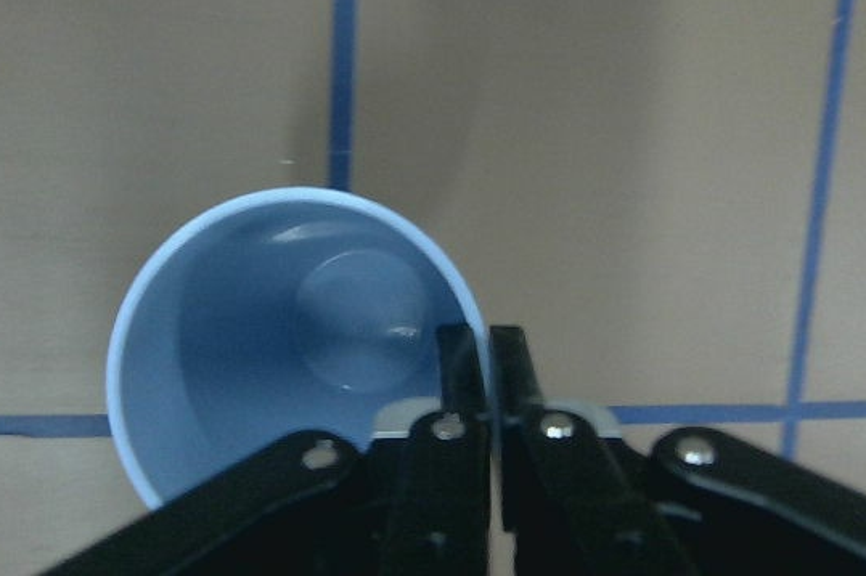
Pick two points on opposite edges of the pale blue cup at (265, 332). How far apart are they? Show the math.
Actual span ≈ 7.9 cm
Edges: (106, 378), (460, 277)
Apparent span = √((460 − 106)² + (378 − 277)²) = 368 px
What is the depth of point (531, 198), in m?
0.342
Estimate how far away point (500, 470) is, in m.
0.129
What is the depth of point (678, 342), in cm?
37.2
